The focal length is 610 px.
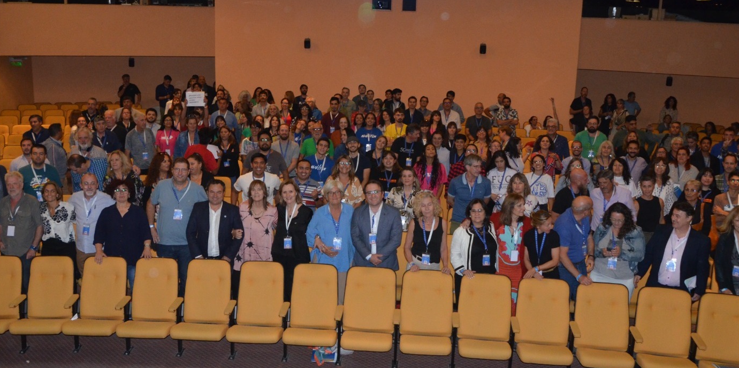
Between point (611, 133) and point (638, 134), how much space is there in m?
1.16

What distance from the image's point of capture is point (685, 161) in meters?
7.30

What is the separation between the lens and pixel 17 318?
5108mm

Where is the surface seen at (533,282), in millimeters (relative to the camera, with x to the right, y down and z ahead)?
(1330, 798, 5013)

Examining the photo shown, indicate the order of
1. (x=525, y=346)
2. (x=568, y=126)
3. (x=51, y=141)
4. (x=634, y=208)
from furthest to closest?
1. (x=568, y=126)
2. (x=51, y=141)
3. (x=634, y=208)
4. (x=525, y=346)

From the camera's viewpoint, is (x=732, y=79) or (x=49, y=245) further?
(x=732, y=79)

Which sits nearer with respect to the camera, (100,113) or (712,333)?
(712,333)

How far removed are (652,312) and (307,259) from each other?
286 cm

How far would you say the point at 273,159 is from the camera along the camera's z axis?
680 centimetres

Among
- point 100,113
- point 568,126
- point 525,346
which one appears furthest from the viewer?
point 568,126

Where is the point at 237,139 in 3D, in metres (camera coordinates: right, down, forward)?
(-1.81, -0.61, 8.40)

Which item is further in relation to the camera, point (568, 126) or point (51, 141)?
point (568, 126)

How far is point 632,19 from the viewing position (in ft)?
42.5

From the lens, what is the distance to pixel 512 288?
5283mm

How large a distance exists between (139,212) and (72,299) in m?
0.90

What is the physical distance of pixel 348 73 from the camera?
41.7 ft

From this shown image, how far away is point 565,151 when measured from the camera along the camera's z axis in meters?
8.28

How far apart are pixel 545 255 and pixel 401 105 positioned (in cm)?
556

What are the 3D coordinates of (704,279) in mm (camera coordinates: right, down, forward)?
(2739, 784, 5100)

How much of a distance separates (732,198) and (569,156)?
246 cm

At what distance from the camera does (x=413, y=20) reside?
12.5m

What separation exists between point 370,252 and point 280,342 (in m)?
1.12

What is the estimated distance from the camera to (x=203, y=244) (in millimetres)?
5382
